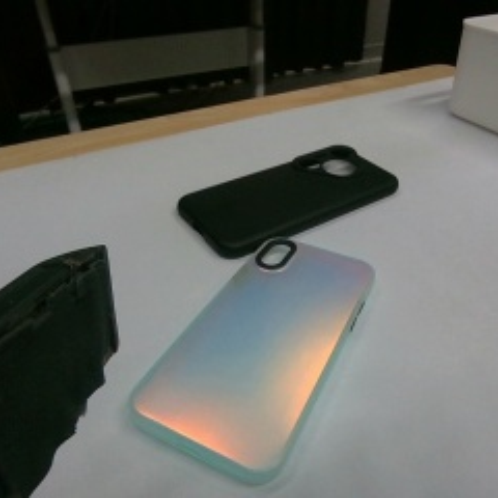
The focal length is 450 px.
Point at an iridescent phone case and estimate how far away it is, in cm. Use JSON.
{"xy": [260, 360], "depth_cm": 22.1}
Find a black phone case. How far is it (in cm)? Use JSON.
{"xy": [291, 196], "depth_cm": 33.3}
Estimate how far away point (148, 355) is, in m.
0.225
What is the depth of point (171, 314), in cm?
24.8
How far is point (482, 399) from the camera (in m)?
0.214
